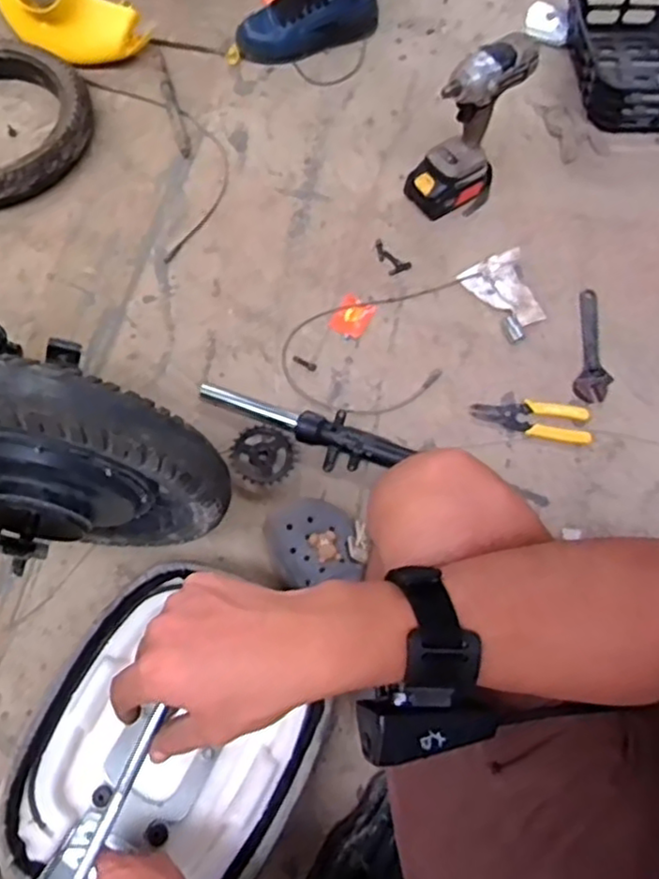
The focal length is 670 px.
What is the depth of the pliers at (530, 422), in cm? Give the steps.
Edge pixels: (470, 413), (592, 434)
Real size parallel to the image plane ≈ 17.4 cm
Apparent size = √((592 - 470)² + (434 - 413)²) = 124 px
Depth = focal length × real size / apparent size = 670 × 17.4 / 124 = 94.0 cm
